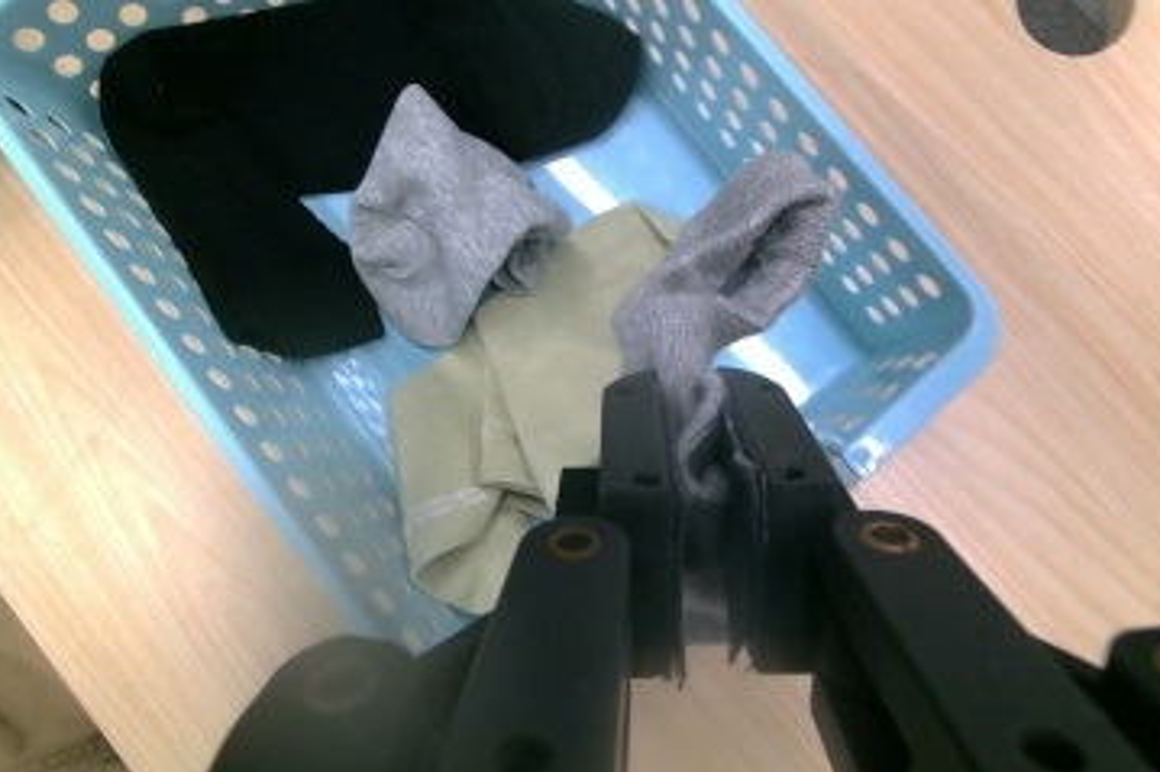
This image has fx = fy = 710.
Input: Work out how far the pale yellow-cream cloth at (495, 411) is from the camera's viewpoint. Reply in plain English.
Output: The camera is 280 millimeters from the pale yellow-cream cloth at (495, 411).
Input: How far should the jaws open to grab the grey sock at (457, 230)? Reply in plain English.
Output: 74 millimeters, roughly.
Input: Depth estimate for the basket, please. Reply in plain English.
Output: Estimated at 254 millimeters.
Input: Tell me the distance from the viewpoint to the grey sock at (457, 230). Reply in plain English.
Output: It's roughly 253 millimeters from the lens.
